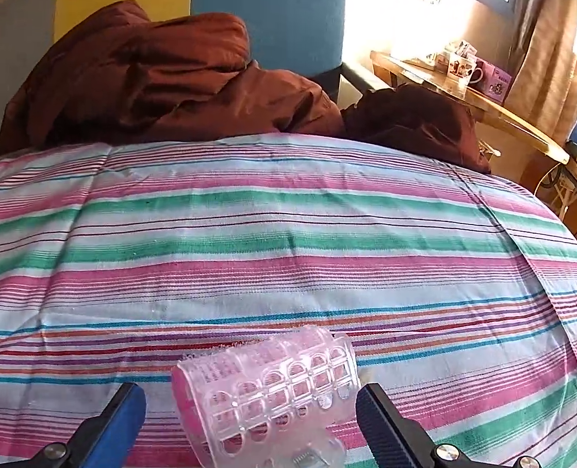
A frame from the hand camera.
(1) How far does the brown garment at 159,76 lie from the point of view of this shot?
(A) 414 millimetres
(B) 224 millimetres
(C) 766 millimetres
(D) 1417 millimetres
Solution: B
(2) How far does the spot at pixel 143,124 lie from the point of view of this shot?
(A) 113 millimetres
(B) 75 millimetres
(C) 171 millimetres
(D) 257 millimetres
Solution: D
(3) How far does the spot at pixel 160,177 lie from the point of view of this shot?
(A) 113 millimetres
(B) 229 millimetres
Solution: B
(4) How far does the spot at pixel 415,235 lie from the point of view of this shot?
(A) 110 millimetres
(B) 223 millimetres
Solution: B
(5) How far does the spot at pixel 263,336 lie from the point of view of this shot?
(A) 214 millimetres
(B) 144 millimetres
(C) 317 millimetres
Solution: B
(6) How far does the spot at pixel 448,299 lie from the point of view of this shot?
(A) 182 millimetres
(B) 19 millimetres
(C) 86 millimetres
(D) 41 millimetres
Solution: A
